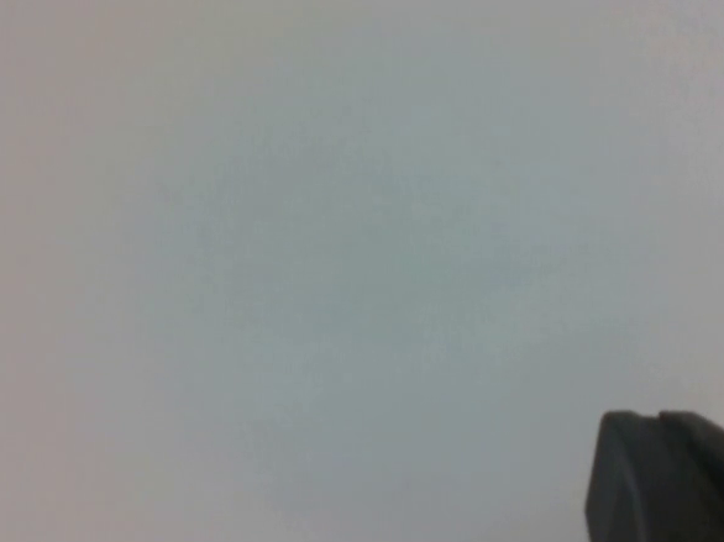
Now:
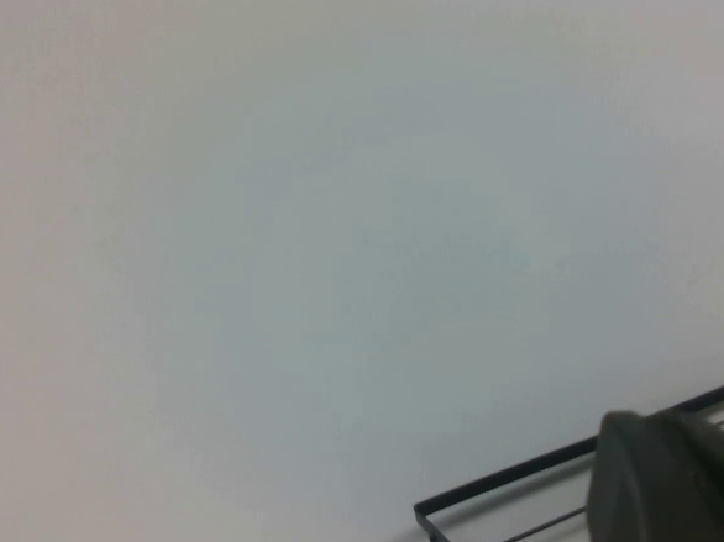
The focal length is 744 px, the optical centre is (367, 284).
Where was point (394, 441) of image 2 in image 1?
out of view
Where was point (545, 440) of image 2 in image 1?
out of view
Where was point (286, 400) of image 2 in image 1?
out of view
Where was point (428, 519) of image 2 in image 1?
out of view
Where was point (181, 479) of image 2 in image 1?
out of view
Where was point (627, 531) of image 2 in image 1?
on the gripper
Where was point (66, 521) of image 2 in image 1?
out of view
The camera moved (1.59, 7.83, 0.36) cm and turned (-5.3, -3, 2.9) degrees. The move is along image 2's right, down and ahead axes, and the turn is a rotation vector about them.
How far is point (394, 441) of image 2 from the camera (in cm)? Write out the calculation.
Match in image 1: out of view, so can't triangulate
Estimated depth ≈ 58.6 cm
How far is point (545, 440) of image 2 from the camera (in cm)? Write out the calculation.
Match in image 1: out of view, so can't triangulate
Estimated depth ≈ 62.2 cm
